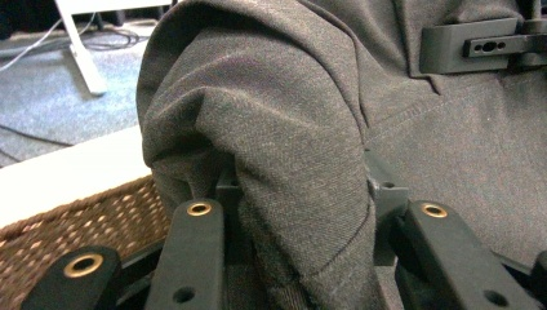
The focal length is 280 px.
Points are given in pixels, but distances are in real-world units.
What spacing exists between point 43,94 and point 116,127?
0.447 m

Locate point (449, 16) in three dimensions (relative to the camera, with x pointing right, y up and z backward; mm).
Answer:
(81, 64, -127)

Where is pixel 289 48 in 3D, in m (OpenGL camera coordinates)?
(0.005, 0.032, -0.083)

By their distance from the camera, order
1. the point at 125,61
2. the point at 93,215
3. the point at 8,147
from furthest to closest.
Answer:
the point at 125,61, the point at 8,147, the point at 93,215

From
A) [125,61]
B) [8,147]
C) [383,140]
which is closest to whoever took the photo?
[383,140]

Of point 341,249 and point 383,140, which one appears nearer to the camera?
point 341,249

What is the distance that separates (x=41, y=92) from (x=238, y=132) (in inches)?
69.25

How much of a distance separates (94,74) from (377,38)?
5.605ft

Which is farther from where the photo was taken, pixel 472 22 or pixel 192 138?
pixel 472 22

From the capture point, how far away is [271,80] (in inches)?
3.07

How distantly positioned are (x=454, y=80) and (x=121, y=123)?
1.433 m

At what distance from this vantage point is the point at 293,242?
0.068 m

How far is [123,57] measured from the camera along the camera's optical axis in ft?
5.508

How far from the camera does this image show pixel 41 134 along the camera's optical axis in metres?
1.199

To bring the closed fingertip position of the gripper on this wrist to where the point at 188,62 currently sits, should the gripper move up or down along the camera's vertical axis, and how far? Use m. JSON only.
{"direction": "up", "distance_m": 0.037}

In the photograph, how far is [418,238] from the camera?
0.065m

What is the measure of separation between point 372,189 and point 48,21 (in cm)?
221.2

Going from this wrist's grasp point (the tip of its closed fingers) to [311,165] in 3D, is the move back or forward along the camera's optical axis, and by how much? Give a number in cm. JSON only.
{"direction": "back", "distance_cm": 4.3}

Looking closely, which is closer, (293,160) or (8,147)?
(293,160)

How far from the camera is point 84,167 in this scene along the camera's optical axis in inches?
15.52

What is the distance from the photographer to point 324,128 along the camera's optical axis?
0.074m

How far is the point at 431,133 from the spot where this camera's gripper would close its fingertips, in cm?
6.0

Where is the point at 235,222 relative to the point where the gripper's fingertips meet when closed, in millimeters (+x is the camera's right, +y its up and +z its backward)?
(-20, -11, 35)

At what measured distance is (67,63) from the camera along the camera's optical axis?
155.5cm

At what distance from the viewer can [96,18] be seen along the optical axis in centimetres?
175.5

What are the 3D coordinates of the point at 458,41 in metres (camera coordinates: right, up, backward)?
(0.081, 0.050, -0.122)

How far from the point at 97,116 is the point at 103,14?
35.63 inches
